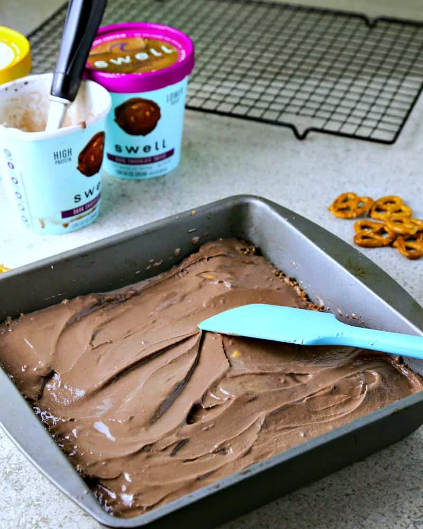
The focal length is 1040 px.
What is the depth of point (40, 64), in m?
1.066
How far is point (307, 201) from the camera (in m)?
0.920
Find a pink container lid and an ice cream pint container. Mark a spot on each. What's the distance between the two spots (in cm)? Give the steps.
Pink container lid: pixel (145, 76), depth ≈ 86.2 cm
Ice cream pint container: pixel (143, 96), depth ≈ 87.2 cm
Offset in the image plane ≈ 1.5 cm
Depth offset = 87.2 - 86.2 = 1.0 cm
Total distance = √(offset in the image plane² + depth offset²) = √(1.5² + 1.0²) = 1.8 cm
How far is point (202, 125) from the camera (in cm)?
101.7
